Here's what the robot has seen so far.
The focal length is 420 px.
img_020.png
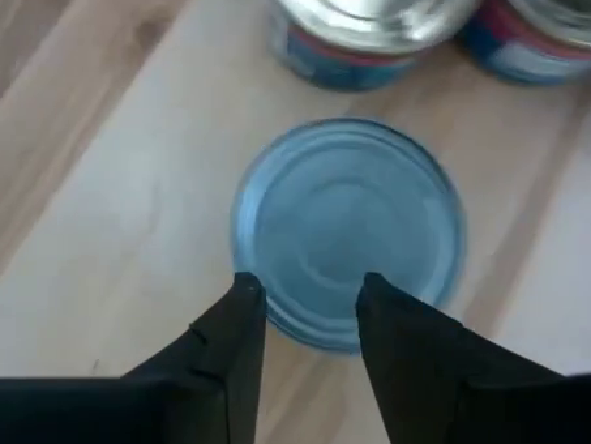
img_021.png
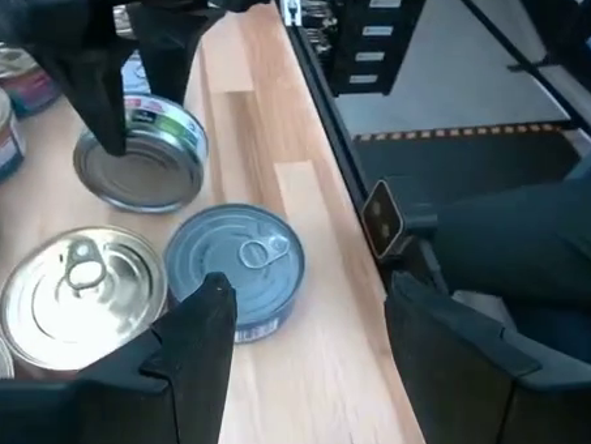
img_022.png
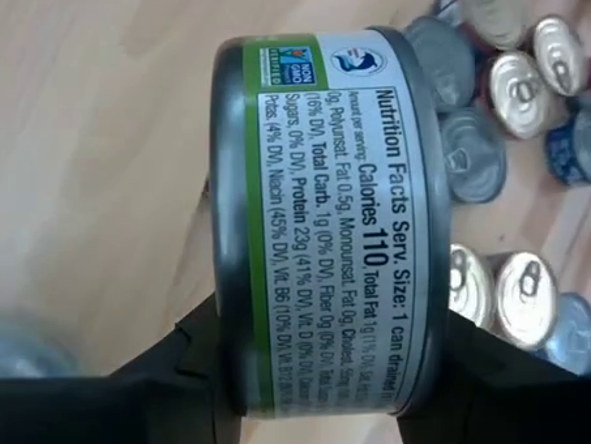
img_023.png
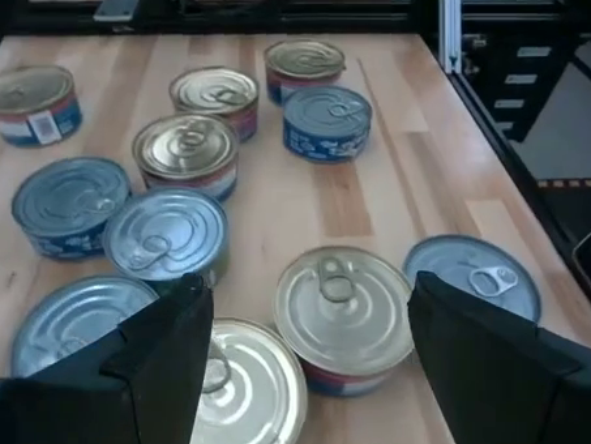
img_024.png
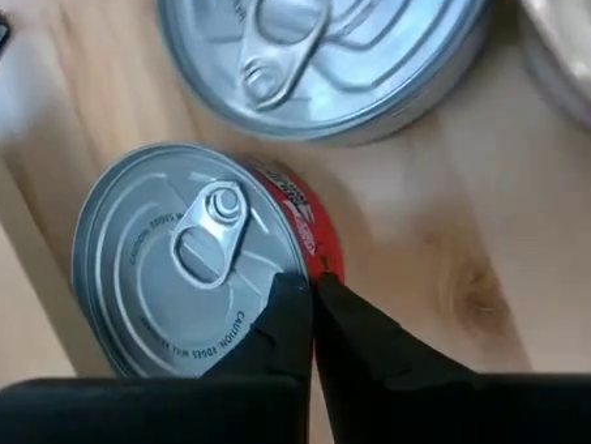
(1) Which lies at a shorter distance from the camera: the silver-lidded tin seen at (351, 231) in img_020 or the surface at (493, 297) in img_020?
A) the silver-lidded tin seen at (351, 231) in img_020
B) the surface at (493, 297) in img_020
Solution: A)
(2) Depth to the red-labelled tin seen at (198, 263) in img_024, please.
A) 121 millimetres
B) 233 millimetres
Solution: A)
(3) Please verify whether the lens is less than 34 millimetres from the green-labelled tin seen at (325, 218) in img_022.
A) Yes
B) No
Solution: B)
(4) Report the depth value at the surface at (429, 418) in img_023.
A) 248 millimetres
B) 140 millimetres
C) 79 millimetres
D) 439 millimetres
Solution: A)
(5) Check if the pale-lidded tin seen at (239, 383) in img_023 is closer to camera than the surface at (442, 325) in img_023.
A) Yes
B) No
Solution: B)
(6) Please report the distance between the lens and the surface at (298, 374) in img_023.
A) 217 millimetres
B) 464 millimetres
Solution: A)
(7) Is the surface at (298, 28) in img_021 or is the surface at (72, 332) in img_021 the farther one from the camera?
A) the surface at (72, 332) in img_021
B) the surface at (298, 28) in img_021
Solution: B)
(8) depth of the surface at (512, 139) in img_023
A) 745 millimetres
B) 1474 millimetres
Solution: A)
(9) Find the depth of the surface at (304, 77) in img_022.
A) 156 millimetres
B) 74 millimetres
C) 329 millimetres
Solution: B)
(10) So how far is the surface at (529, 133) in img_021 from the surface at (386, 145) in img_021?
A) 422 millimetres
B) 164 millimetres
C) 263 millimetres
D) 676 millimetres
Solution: D)
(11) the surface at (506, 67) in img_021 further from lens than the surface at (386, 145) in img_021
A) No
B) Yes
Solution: B)
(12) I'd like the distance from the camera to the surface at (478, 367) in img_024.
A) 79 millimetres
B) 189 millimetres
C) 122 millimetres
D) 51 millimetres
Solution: C)
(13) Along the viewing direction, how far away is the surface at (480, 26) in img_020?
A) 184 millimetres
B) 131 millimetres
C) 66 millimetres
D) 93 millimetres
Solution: A)
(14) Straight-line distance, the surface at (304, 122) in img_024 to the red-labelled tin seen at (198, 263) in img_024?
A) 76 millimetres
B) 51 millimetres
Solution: B)
